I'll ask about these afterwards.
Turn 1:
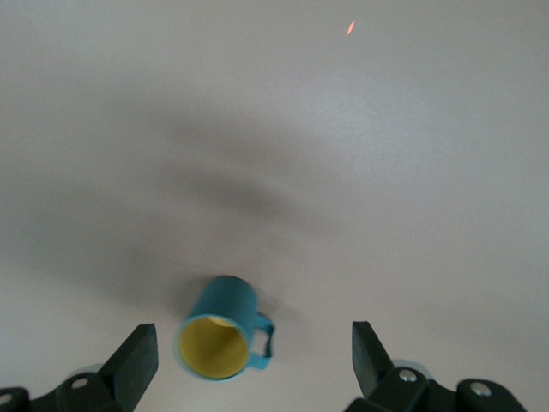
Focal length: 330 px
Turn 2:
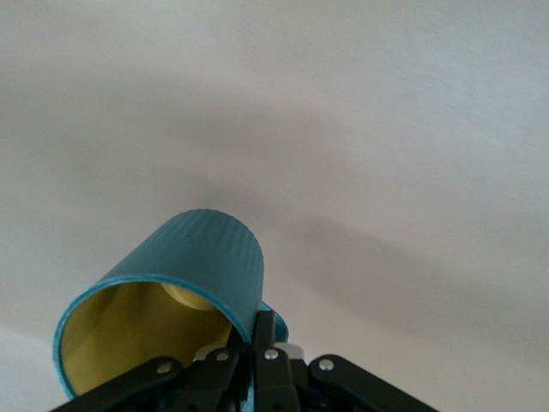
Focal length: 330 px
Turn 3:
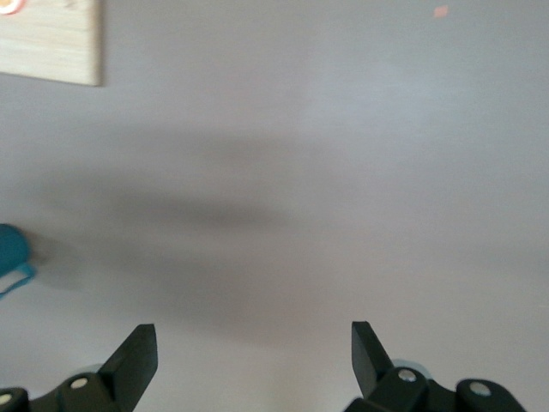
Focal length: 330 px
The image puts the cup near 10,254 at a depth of 484 mm.
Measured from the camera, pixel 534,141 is 404 mm away.
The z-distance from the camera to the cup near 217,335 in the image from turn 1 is 416 mm.
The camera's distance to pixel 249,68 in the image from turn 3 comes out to 418 mm.
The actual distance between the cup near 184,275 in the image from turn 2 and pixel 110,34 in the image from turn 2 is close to 280 mm.
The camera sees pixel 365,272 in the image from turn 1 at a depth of 411 mm.
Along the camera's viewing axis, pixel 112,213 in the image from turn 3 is 489 mm out.
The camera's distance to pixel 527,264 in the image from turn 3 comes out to 444 mm.
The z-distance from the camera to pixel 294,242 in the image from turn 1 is 409 mm.
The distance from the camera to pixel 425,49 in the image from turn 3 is 392 mm.
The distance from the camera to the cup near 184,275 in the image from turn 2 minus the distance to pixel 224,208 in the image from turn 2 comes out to -201 mm.
